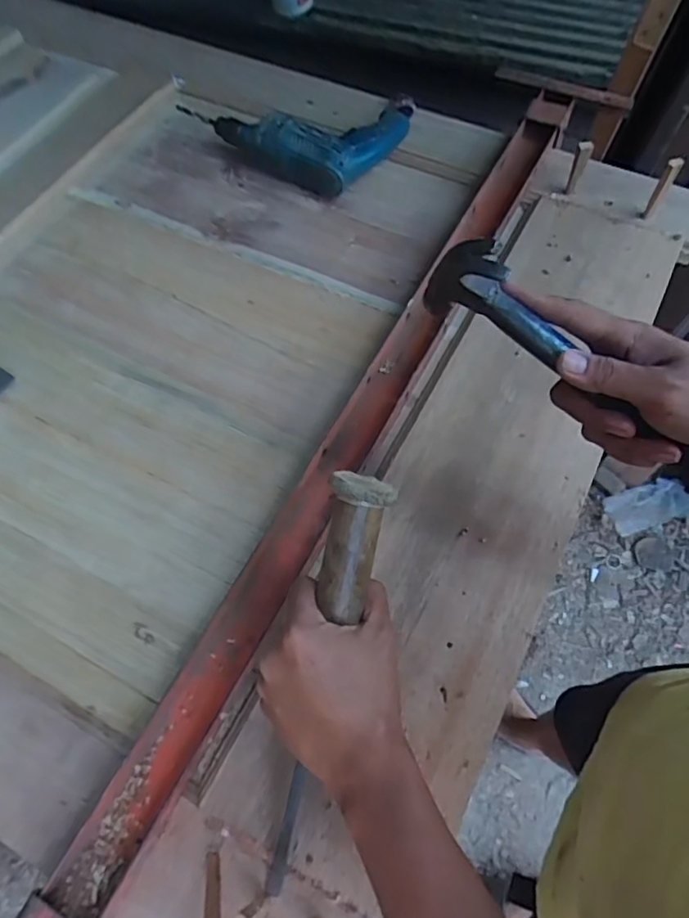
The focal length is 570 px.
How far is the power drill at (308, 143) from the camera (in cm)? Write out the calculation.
Edges: (178, 110), (413, 103)
Physical size ~ 34.3 cm
Size in pixels = sqrt((413 - 178)**2 + (110 - 103)**2) = 235 px
Distance from the camera = focal length * physical size / size in pixels = 570 * 34.3 / 235 = 83.2 cm
